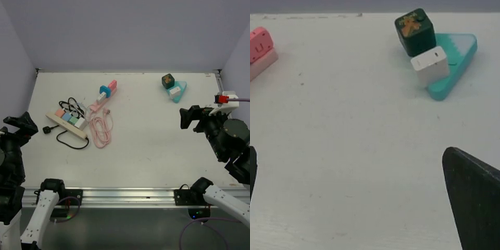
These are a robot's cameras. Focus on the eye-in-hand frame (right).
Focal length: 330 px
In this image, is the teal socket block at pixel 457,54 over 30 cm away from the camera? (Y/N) Y
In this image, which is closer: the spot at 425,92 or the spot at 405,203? the spot at 405,203
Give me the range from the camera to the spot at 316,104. 61.5 cm
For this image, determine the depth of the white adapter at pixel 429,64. 53.2 cm
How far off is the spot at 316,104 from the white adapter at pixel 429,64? 22.4 cm
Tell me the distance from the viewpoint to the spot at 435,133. 56.2 cm
